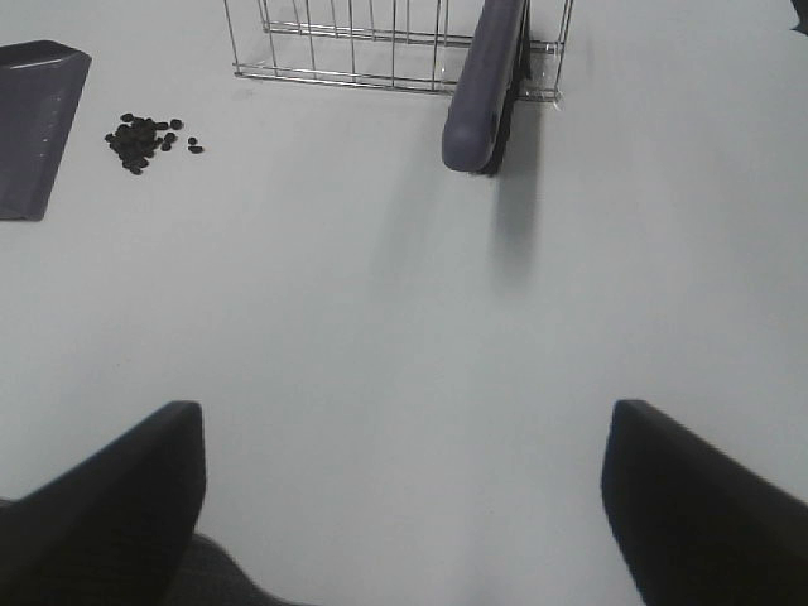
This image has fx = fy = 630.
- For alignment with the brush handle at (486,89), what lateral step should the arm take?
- Right 52 millimetres
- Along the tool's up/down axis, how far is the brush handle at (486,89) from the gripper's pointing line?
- Up 46 millimetres
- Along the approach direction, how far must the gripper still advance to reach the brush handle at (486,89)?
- 270 millimetres
